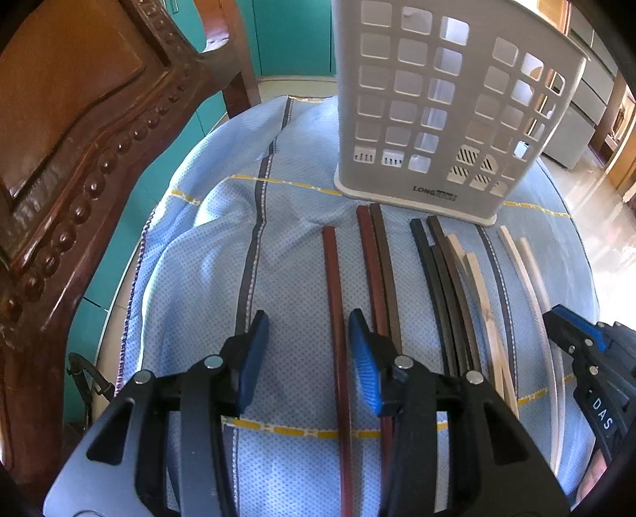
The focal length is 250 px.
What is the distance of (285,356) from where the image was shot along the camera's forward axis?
0.394 feet

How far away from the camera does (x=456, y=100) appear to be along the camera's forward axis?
3.50 inches

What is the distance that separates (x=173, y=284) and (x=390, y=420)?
144mm

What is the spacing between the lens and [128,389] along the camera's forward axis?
5.7 centimetres

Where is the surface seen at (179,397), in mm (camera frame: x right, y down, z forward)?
(-43, 47, 65)

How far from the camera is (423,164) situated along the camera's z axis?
0.14 meters

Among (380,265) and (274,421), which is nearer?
(274,421)

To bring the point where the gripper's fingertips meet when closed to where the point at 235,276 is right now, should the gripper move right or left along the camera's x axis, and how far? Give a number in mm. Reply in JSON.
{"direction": "left", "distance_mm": 43}

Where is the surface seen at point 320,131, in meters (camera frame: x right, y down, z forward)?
(0.012, -0.116, 0.205)

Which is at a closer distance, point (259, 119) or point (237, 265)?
point (237, 265)

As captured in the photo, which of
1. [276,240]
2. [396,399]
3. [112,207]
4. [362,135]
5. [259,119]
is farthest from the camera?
[259,119]

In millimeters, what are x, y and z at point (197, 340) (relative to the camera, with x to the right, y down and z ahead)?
(-61, 46, 122)

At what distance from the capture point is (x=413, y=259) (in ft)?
0.48

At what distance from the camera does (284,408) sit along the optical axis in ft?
0.35

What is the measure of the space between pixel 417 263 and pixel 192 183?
17.4 cm

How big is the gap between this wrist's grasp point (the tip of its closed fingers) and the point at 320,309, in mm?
10

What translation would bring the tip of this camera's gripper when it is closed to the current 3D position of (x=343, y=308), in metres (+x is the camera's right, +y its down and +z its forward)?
(0.020, -0.007, 0.002)

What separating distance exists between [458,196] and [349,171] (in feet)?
0.26

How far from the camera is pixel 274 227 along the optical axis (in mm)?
158

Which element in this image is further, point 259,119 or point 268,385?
point 259,119

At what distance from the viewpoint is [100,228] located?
84mm

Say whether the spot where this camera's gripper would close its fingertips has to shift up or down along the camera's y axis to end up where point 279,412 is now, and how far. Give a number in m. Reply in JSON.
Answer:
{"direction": "down", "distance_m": 0.043}

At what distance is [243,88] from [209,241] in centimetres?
17.4

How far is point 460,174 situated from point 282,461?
19.6 cm

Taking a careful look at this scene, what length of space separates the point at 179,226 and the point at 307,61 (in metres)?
1.40

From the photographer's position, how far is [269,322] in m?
0.13

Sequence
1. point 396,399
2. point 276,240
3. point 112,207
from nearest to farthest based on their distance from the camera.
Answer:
1. point 396,399
2. point 112,207
3. point 276,240
